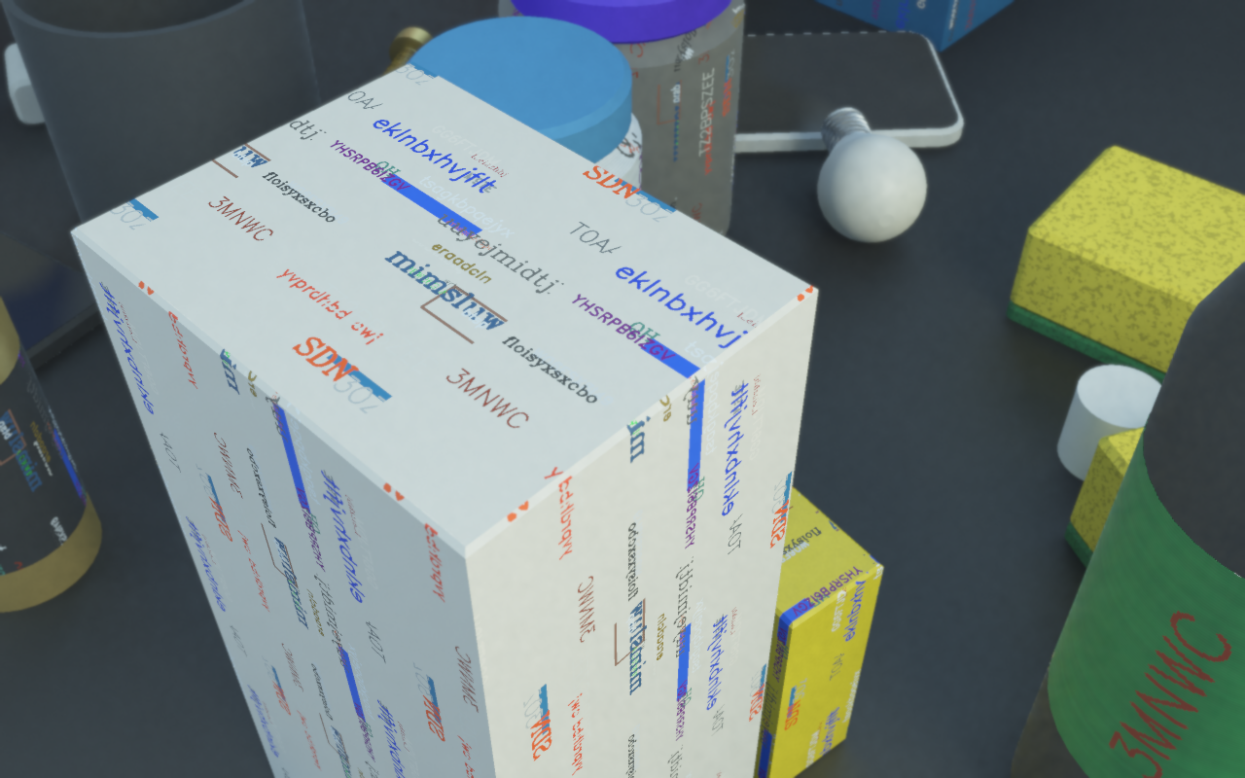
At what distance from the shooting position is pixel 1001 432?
1.294 feet

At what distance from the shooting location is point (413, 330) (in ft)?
0.59

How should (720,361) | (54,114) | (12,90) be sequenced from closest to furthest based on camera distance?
(720,361) → (54,114) → (12,90)

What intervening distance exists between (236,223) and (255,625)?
3.31 inches

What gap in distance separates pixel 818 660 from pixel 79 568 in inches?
8.00

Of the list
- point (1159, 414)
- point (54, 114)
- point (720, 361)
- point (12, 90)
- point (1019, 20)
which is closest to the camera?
point (720, 361)

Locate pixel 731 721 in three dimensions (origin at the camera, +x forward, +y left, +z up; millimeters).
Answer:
(253, -21, -64)

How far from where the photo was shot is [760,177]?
48.7 centimetres

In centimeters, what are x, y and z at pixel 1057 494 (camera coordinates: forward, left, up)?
(37.7, -12.5, -3.0)

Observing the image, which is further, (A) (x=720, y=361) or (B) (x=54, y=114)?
(B) (x=54, y=114)

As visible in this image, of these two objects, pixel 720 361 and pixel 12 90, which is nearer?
pixel 720 361

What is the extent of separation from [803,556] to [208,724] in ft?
0.51

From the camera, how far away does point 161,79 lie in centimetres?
39.8

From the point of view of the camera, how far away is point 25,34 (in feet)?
1.30

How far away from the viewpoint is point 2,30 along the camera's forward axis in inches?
22.24

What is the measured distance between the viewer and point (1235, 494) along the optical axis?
206mm

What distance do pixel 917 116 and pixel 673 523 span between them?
352 mm

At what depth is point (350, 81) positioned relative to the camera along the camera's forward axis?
535 mm

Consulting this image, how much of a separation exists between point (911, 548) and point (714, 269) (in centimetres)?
19.7

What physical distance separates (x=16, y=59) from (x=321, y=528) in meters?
0.41

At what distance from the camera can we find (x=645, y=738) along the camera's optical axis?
0.22m

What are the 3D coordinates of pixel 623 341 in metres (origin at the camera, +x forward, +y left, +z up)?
(0.177, 0.000, 0.006)
